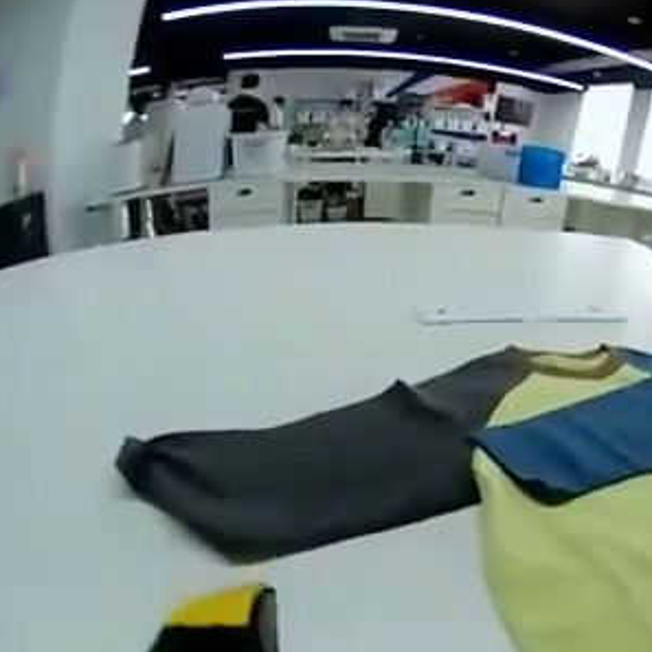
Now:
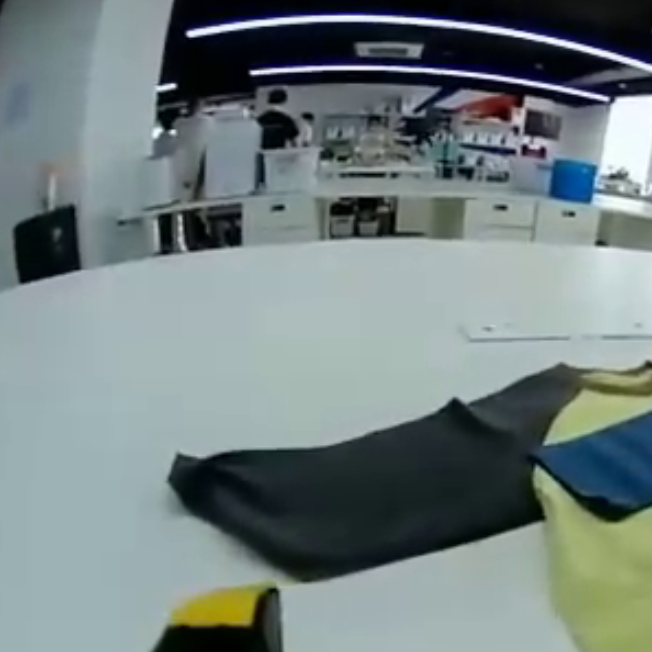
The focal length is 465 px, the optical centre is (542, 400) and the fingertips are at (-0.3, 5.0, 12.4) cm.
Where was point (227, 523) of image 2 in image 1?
[170, 506]
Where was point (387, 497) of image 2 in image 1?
[326, 479]
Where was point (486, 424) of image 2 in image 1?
[428, 406]
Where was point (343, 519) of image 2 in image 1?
[283, 501]
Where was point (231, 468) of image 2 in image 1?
[174, 451]
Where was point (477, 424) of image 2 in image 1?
[420, 406]
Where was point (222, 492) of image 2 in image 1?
[162, 474]
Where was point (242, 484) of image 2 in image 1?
[185, 467]
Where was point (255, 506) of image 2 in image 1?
[198, 488]
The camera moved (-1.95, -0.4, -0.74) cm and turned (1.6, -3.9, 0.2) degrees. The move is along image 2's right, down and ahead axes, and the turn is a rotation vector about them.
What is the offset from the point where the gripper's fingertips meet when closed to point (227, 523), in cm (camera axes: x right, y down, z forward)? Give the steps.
Same point in image 1: (170, 506)
Lens distortion: too large to triangulate
Depth by eye ~ 23.8 cm
Right of the camera ~ -20.0 cm
Down from the camera ~ 7.8 cm
From the fingertips = (right, down, depth) - fingertips = (-20.0, 7.8, 23.8) - (-0.3, 5.0, 12.4) = (-19.7, 2.8, 11.4) cm
Would closing now pinch that exact spot? no
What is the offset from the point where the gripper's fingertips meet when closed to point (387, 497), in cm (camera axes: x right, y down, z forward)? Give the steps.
Same point in image 1: (326, 479)
Lens distortion: too large to triangulate
Depth by eye ~ 29.2 cm
Right of the camera ~ -10.3 cm
Down from the camera ~ 6.5 cm
From the fingertips = (right, down, depth) - fingertips = (-10.3, 6.5, 29.2) - (-0.3, 5.0, 12.4) = (-10.0, 1.5, 16.8) cm
Would closing now pinch that exact spot? no
